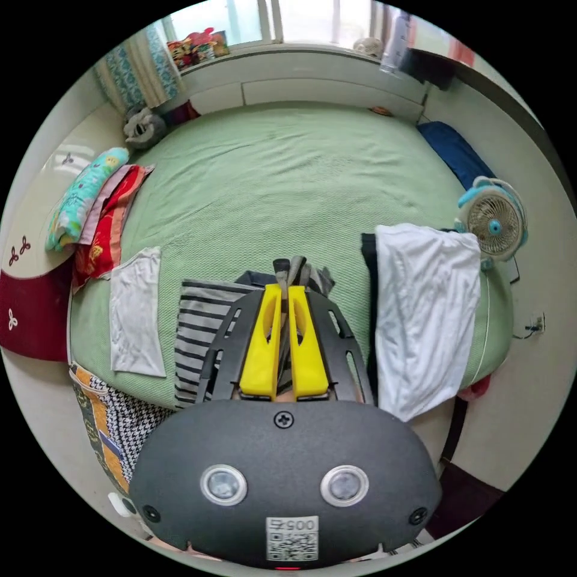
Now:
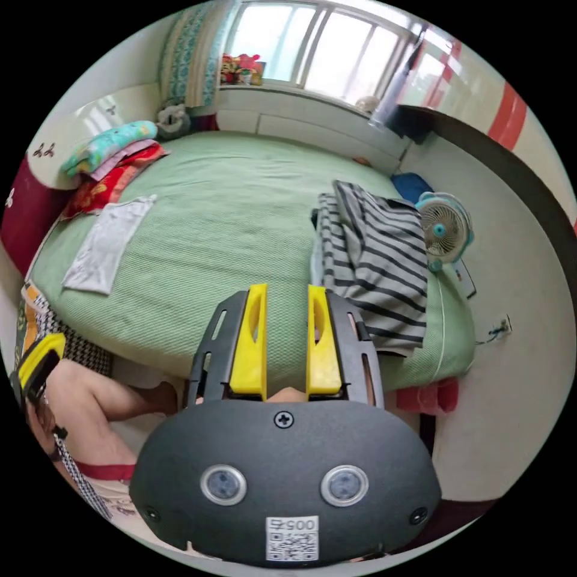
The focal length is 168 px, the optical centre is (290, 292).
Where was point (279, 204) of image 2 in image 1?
[310, 221]
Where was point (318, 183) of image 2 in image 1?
[345, 162]
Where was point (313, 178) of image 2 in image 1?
[337, 157]
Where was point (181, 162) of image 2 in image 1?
[169, 179]
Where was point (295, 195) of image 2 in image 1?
[325, 197]
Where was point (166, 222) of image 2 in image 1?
[185, 285]
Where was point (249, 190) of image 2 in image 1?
[266, 205]
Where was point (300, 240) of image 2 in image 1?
[347, 277]
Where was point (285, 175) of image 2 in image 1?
[302, 162]
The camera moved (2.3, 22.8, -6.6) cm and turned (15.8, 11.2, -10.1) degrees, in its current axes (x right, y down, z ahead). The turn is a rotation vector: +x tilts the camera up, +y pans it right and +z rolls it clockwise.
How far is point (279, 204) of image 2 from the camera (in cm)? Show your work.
In image 1: (310, 221)
Lens distortion: too large to triangulate
Depth ≈ 51.0 cm
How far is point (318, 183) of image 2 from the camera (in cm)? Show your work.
In image 1: (345, 162)
Lens distortion: too large to triangulate
Depth ≈ 66.8 cm
